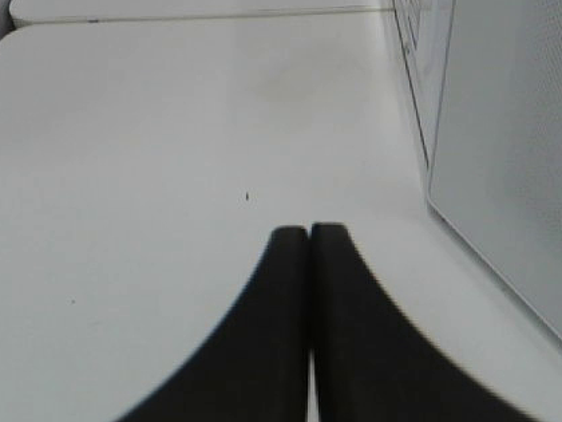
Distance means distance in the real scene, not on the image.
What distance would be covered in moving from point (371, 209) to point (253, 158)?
9.4 cm

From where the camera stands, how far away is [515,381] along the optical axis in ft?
1.099

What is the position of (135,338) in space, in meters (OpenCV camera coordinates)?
(-0.078, 0.067, 0.368)

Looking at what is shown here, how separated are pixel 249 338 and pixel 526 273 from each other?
0.965ft

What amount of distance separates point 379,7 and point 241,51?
136 millimetres

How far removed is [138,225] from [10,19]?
1.047 ft

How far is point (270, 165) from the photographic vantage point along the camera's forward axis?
0.456 meters

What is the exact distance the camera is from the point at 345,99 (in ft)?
1.646

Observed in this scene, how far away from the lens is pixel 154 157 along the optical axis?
470 millimetres

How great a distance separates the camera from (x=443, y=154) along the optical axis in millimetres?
375

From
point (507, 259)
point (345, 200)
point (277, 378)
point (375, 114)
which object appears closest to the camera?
point (277, 378)

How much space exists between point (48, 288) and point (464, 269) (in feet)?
0.789

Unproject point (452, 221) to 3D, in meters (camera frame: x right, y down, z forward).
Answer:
(0.103, 0.006, 0.395)

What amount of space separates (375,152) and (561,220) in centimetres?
17.4

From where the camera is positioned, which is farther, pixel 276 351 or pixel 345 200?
pixel 345 200

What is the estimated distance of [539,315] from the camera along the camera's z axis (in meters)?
0.350

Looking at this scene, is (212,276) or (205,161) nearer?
(212,276)

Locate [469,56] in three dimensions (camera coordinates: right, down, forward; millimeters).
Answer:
(93, -76, 318)

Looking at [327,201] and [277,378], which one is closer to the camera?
[277,378]

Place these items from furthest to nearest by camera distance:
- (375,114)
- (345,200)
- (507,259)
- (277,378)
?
(375,114) > (345,200) > (507,259) > (277,378)

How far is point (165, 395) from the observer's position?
0.074m

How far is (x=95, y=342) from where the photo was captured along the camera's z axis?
0.368m

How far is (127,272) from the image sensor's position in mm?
400
